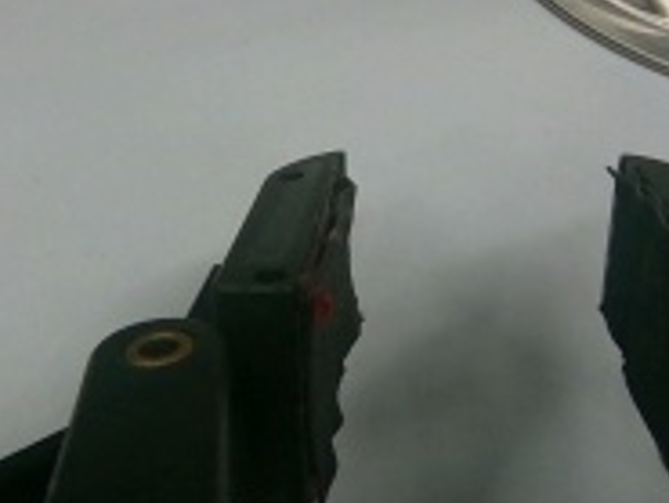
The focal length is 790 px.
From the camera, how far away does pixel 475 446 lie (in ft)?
0.37

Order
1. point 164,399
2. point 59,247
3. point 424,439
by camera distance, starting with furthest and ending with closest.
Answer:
point 59,247, point 424,439, point 164,399

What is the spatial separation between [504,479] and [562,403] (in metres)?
0.01

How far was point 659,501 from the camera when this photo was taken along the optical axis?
4.21 inches

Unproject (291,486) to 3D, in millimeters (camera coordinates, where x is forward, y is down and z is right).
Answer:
(76, 22, -4)

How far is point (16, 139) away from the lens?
0.15 m

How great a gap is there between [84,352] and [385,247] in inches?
1.95

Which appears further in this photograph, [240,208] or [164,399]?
[240,208]

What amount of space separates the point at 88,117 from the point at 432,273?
7.2 cm

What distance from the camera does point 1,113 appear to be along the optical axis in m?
0.15

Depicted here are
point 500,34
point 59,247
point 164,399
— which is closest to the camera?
point 164,399

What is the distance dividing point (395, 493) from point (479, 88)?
0.256ft

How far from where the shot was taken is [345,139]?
144mm

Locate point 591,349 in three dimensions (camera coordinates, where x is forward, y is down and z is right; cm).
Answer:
(11.9, 1.5, 4.0)

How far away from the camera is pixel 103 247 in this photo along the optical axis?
135 millimetres

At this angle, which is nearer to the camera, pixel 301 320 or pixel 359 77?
pixel 301 320

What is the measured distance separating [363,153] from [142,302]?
0.05 meters

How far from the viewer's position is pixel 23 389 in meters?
0.12

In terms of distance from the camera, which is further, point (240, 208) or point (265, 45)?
point (265, 45)

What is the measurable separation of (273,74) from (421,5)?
3.6cm

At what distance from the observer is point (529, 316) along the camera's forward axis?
0.404 ft

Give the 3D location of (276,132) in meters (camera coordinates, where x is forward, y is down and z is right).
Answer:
(0.146, -0.022, -0.010)

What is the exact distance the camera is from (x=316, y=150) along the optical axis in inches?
5.66
